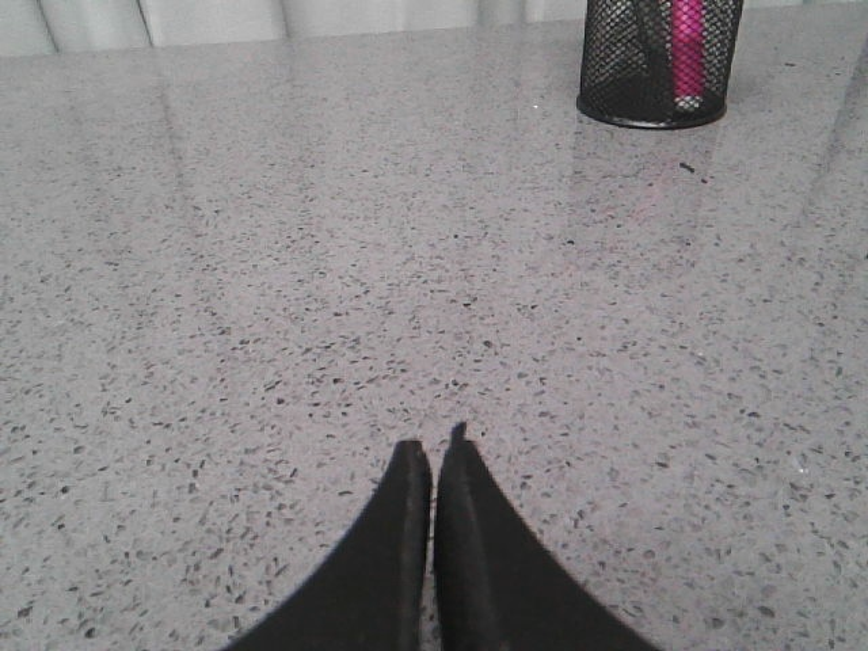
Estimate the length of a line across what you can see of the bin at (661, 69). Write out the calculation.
Real span ≈ 7.6 cm
Opposite edges: (582, 60), (730, 66)
Apparent span = sqrt((730 - 582)^2 + (66 - 60)^2) = 148 px
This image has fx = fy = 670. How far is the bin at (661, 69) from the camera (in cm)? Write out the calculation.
Distance = focal length * real span / apparent span = 670 * 7.6 / 148 = 34.4 cm
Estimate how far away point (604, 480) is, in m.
0.168
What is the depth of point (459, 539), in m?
0.084
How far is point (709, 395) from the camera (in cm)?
19.2
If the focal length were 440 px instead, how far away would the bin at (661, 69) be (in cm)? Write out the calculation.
Distance = focal length * real span / apparent span = 440 * 7.6 / 148 = 22.6 cm
